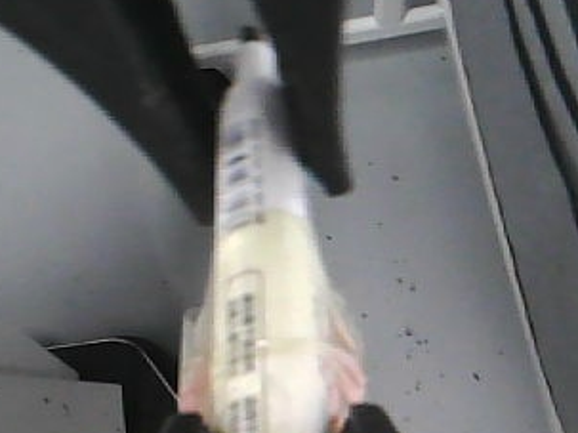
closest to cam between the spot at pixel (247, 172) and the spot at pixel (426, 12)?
the spot at pixel (247, 172)

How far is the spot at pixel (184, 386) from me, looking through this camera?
0.132 metres

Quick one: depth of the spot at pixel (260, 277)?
0.127 metres

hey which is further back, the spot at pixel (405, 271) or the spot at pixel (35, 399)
the spot at pixel (405, 271)

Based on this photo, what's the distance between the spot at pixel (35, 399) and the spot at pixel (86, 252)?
0.475 metres

